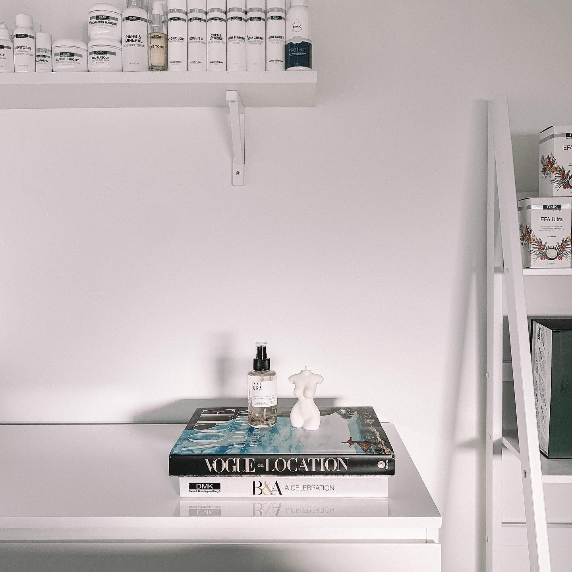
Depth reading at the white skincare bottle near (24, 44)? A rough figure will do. 149 cm
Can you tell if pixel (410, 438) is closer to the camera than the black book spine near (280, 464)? no
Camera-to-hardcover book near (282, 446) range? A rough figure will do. 132 cm
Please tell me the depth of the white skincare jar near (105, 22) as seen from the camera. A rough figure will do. 147 cm
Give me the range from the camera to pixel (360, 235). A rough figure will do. 164 cm
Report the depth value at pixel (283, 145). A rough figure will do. 163 cm
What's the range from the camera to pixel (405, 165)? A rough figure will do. 164 cm
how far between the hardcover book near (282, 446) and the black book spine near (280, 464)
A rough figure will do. 4 cm
